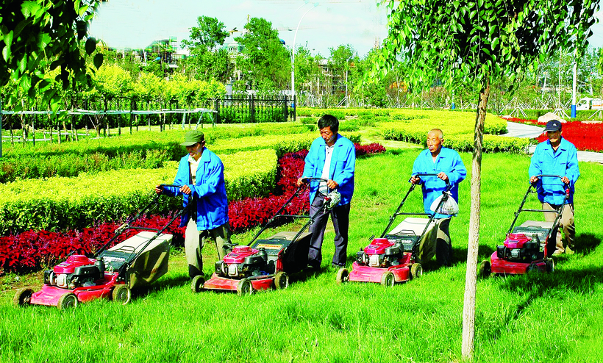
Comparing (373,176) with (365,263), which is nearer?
(365,263)

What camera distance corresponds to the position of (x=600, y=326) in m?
4.75

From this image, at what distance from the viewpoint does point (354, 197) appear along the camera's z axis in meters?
13.1

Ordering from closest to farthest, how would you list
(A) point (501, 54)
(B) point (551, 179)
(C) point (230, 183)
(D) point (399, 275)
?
1. (A) point (501, 54)
2. (D) point (399, 275)
3. (B) point (551, 179)
4. (C) point (230, 183)

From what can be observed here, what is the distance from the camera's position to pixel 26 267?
7.19 metres

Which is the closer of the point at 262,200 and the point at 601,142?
the point at 262,200

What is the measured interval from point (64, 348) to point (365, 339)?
2146 mm

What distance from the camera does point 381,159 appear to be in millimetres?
17125

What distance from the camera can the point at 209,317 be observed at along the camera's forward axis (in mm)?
5121

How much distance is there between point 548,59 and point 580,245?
4354mm

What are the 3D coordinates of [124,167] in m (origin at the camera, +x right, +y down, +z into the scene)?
(-3.55, -0.27, 12.20)

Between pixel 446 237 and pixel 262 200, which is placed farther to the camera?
pixel 262 200

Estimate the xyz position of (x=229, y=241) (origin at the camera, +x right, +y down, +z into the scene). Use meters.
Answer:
(-0.78, 0.65, 6.63)

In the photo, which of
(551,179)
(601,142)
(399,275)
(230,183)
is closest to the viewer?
(399,275)

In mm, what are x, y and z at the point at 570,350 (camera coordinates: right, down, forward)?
(1898, 1197, 4293)

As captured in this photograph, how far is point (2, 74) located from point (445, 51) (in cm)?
272

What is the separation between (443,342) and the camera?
4.51 meters

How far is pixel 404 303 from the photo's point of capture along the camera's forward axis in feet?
17.7

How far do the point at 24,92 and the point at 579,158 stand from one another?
1773 cm

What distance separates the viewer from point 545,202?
305 inches

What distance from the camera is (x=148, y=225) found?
8430 mm

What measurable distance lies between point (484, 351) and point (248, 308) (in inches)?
80.8

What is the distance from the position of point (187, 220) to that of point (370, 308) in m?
2.30
